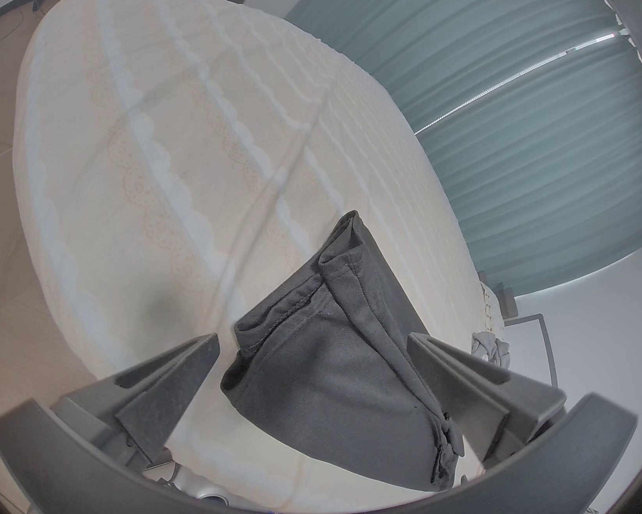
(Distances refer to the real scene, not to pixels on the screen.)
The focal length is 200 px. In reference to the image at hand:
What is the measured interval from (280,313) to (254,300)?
18 mm

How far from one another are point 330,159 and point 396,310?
0.635ft

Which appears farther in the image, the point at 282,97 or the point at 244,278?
the point at 282,97

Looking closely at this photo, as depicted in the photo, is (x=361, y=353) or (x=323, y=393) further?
(x=361, y=353)

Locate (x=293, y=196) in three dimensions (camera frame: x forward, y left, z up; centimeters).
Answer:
(16.8, 2.3, 5.2)

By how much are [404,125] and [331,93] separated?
0.774 m

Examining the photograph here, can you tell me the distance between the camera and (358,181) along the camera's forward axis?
0.861ft

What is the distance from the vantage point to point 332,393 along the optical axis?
0.140 metres

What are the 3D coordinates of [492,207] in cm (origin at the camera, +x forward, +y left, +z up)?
(124.5, -132.0, 35.3)

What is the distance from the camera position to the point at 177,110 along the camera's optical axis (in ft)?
0.334

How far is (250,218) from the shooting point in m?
0.132

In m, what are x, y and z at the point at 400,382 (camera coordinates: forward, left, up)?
(0.201, -0.090, -0.142)

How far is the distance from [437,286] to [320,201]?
0.348 m

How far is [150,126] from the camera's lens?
8.8cm

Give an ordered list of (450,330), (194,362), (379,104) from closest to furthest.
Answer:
(194,362) → (450,330) → (379,104)

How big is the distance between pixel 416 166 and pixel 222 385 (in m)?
0.771

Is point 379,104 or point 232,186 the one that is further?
point 379,104

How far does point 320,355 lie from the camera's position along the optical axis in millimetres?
142

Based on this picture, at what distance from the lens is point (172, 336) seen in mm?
84

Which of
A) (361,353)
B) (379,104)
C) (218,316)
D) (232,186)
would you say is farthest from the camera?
(379,104)

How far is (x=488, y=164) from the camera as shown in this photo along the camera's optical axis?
111.5 centimetres

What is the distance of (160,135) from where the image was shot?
9.3cm

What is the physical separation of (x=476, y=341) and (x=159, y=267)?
2.907 feet
